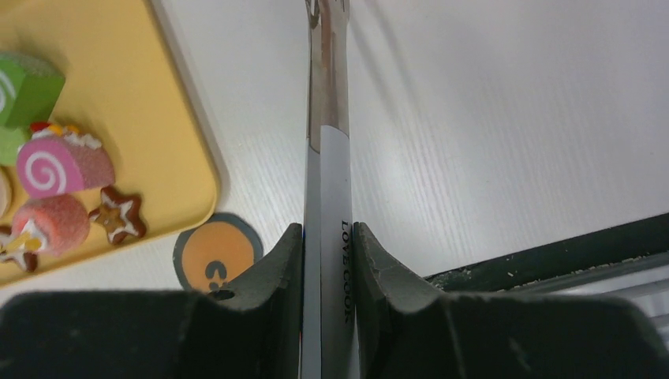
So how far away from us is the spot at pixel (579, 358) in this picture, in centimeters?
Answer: approximately 3.0 cm
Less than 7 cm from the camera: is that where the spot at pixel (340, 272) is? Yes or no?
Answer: no
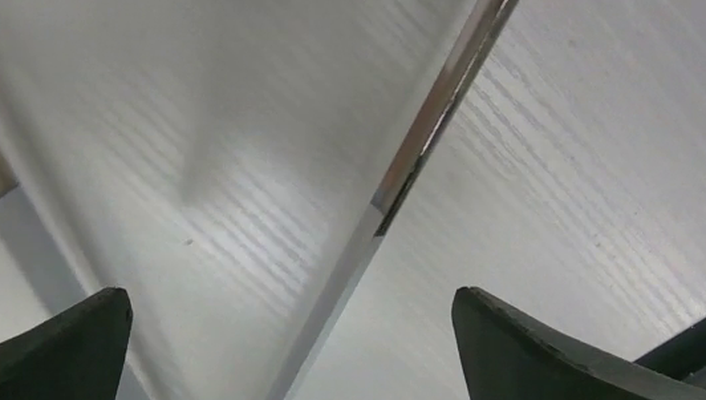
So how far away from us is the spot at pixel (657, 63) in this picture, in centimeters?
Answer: approximately 16.8 cm
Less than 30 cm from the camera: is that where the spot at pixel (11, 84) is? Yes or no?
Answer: yes
